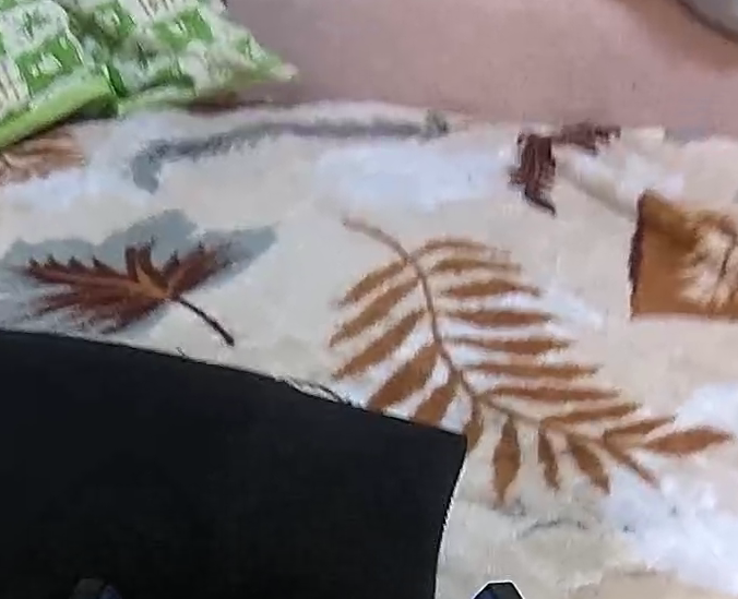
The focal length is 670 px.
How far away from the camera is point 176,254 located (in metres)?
0.33

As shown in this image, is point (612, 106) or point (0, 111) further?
point (612, 106)

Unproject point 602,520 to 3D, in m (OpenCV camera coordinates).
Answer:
(0.077, 0.069, 0.201)

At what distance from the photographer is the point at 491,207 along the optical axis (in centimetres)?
36.8

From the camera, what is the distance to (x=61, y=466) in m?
0.15

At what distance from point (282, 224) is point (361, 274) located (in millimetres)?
61

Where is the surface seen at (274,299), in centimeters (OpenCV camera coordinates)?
(-4.2, 0.0, 30.0)

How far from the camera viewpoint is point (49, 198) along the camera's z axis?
0.38 meters

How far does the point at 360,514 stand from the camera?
0.15 m

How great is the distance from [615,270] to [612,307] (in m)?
0.03

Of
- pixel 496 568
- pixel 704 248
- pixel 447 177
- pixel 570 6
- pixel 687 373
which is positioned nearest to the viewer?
pixel 496 568

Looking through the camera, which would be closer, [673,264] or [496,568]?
[496,568]

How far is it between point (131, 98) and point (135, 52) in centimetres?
3.6

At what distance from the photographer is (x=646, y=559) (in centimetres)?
18.9

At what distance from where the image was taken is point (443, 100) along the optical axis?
531 mm

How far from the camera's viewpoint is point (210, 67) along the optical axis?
45.7cm

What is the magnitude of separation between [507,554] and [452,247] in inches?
6.87

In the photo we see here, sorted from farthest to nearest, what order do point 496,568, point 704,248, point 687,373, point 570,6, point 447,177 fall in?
point 570,6 > point 447,177 > point 704,248 > point 687,373 > point 496,568

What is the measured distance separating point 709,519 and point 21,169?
17.69 inches

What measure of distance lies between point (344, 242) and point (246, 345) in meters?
0.09

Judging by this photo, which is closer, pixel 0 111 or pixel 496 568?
pixel 496 568

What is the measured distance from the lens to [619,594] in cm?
18.0

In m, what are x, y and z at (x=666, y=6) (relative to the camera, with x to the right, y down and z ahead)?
(0.237, -0.240, 0.463)
